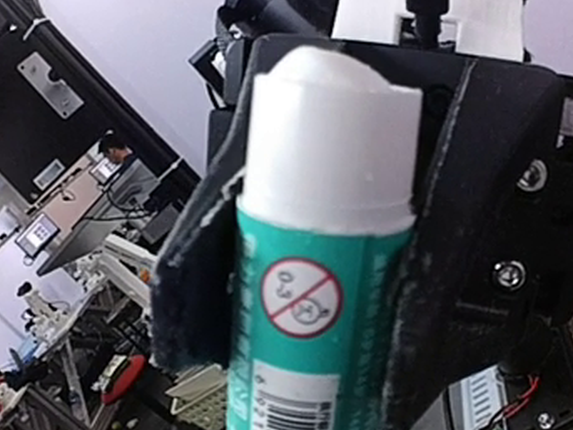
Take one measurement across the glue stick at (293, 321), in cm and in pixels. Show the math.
Actual size ≈ 2.0 cm
Opposite edges: (237, 318), (390, 327)
Size in the image = √((390 − 237)² + (327 − 318)²) = 153 px
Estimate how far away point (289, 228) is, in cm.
6.5
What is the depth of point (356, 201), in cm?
6.5
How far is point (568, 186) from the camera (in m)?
0.12
